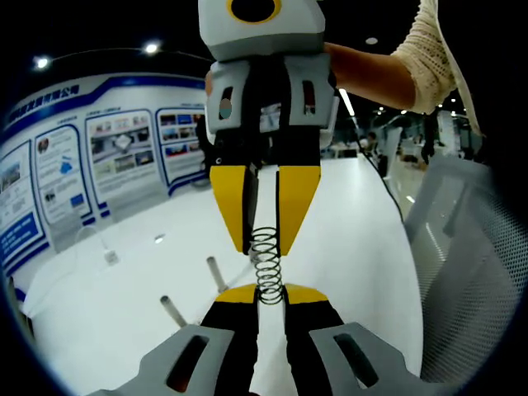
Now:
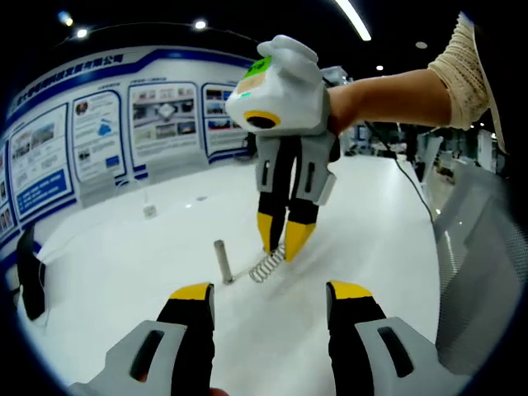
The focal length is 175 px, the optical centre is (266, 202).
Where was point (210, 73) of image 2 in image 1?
[163, 98]
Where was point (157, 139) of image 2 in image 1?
[117, 172]
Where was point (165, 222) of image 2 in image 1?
[127, 267]
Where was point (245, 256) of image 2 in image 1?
[205, 299]
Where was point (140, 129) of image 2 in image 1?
[100, 163]
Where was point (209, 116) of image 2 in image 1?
[166, 143]
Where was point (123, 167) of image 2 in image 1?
[88, 206]
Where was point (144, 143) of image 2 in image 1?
[105, 178]
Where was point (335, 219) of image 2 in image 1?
[298, 240]
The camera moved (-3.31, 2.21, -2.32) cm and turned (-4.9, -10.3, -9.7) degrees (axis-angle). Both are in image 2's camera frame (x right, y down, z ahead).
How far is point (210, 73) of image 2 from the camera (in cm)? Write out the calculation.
Match in image 1: (163, 98)
Lens distortion: too large to triangulate
Depth ≈ 187.6 cm
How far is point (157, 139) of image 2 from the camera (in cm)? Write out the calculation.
Match in image 1: (117, 172)
Lens distortion: too large to triangulate
Depth ≈ 167.4 cm
